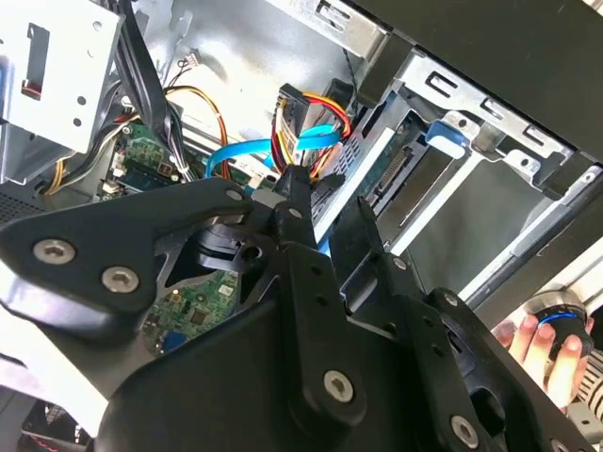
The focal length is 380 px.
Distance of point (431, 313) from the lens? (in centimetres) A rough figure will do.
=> It's roughly 10 cm from the lens.
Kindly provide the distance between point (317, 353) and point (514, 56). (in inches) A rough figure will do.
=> Best guess: 5 in.
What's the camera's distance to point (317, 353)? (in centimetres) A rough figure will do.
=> Its depth is about 7 cm.
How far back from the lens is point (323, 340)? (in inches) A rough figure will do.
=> Around 3 in.
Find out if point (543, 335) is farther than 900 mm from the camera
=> no
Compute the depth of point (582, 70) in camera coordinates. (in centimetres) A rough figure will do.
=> It's about 13 cm away.
